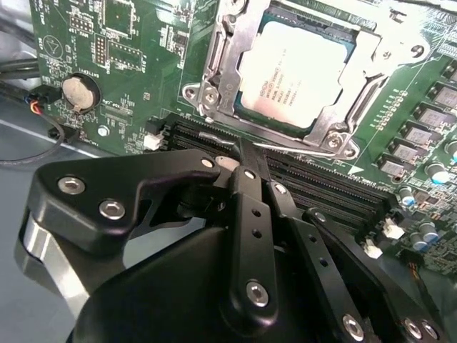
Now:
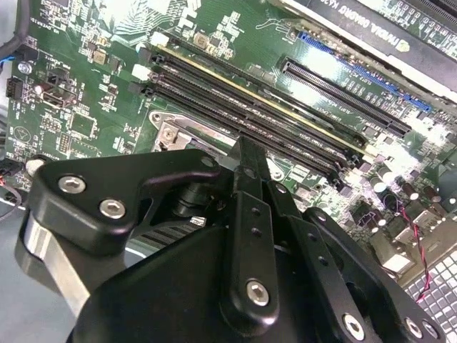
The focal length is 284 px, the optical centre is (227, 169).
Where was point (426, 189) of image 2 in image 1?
out of view
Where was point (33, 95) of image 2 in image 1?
out of view
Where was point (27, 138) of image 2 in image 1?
[59, 51]
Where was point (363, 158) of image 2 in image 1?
out of view
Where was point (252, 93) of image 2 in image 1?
out of view
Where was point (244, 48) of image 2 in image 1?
out of view
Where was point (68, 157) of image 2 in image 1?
[108, 71]
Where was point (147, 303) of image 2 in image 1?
on the gripper
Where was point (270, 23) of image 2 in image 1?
out of view
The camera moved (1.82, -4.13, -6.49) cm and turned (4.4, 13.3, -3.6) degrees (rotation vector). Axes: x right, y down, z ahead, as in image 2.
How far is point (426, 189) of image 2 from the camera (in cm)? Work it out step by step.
Match in image 1: out of view, so can't triangulate
Depth ≈ 20.4 cm
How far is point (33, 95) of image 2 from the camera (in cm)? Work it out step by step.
Match in image 1: out of view, so can't triangulate
Depth ≈ 19.0 cm
